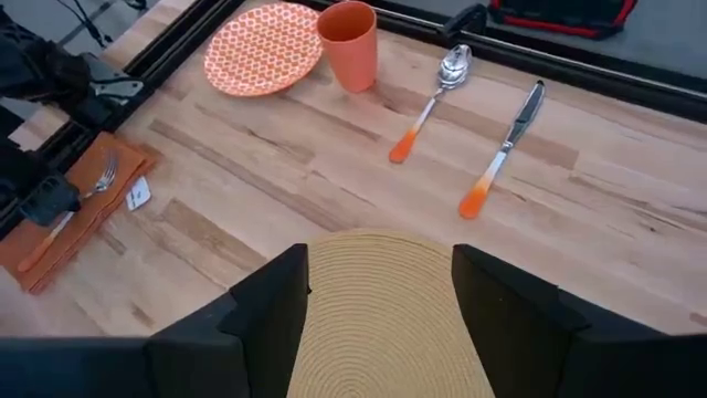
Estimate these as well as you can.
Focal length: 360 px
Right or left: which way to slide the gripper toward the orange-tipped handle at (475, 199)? right
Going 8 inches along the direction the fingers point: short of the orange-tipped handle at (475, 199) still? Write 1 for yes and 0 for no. 1
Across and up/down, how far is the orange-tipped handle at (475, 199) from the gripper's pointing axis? right 5.4 inches; down 3.7 inches
